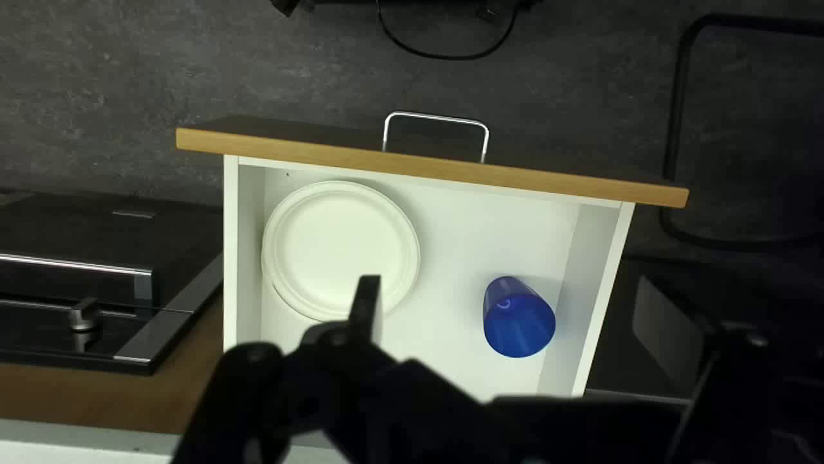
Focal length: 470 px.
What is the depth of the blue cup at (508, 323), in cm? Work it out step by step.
Physical span ≈ 7.5 cm
Edge pixels: (489, 343), (537, 294)
Span in the image = √((537 − 489)² + (343 − 294)²) = 69 px
Distance from the camera = focal length × physical span ÷ span in the image = 470 × 7.5 ÷ 69 = 51.1 cm
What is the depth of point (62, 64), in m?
1.18
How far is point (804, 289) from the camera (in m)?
1.34
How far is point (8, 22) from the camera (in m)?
1.15
